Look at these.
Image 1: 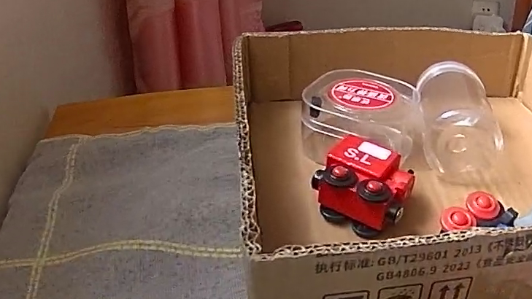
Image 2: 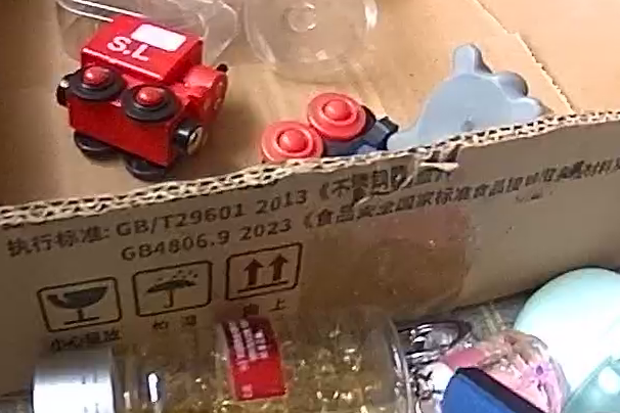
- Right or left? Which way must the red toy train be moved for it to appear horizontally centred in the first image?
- left
